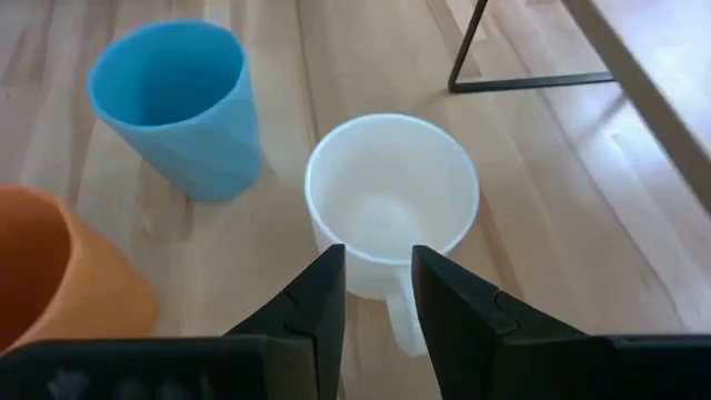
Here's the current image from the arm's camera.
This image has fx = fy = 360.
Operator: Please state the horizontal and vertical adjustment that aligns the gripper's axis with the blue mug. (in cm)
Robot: left: 13.7; up: 2.8
